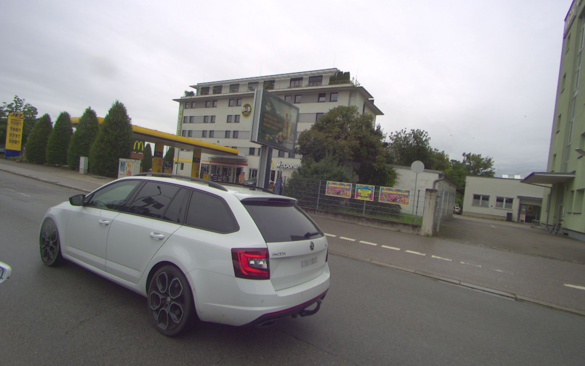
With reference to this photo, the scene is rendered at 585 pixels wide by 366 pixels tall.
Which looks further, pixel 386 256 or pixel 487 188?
pixel 487 188

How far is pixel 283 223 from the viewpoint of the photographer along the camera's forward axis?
2557 mm

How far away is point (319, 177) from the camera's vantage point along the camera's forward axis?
14161mm

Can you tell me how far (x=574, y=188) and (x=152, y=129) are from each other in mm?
39560

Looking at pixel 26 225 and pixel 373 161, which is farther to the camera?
pixel 373 161

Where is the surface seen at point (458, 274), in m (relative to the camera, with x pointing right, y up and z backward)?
(3.86, -1.88, -7.07)

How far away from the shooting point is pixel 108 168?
81.0 ft

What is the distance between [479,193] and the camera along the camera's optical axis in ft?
131

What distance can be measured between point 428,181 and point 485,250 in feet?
24.4

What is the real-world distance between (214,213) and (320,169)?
11.6 metres

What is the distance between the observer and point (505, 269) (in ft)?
26.0

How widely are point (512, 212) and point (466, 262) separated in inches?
1471

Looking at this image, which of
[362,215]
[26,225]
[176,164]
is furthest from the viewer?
[176,164]

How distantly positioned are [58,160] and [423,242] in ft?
112

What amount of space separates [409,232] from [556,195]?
2047 centimetres

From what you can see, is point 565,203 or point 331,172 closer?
point 331,172

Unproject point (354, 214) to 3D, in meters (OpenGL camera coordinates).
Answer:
(2.69, -0.97, -13.22)

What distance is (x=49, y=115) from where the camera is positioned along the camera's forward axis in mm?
33803

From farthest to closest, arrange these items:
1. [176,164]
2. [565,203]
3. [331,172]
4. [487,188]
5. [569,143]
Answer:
[176,164]
[487,188]
[569,143]
[565,203]
[331,172]

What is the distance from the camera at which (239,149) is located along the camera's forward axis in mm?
52398

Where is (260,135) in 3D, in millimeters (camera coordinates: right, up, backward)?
(-1807, 2940, -16464)

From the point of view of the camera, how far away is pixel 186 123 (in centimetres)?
6028

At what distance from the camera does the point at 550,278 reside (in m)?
7.42
